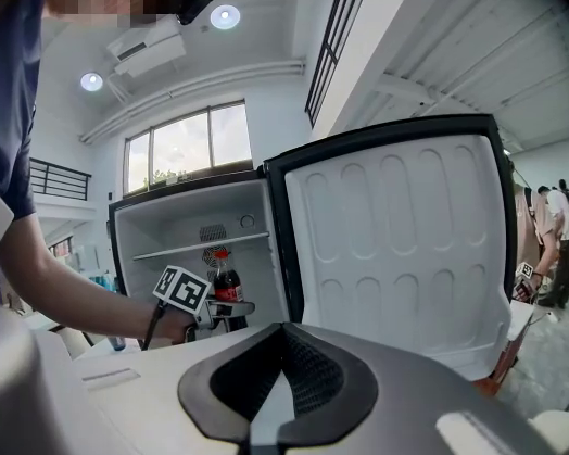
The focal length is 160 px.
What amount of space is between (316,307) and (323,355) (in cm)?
22.4

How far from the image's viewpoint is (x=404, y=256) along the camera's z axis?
0.21 metres

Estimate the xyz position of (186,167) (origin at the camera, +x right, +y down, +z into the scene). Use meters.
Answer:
(-2.231, -1.412, 3.368)

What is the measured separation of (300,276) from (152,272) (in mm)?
425

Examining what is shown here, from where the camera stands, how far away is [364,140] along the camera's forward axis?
22.2cm

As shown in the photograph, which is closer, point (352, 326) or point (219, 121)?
point (352, 326)

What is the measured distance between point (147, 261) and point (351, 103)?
217.3cm

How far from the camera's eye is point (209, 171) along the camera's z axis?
132.92 inches

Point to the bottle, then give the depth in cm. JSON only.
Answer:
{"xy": [227, 280], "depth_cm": 33.6}

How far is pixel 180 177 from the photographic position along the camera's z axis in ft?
10.99

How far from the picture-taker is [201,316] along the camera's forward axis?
0.25m

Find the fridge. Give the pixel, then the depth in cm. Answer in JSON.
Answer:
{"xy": [200, 247], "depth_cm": 35.7}

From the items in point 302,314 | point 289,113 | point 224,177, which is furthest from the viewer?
point 289,113

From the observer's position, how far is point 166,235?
1.602 feet

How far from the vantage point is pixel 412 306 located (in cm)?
20.0

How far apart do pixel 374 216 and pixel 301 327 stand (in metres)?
0.20

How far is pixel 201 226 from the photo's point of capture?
20.26 inches

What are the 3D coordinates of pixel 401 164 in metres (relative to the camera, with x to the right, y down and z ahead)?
(0.169, -0.095, 0.207)
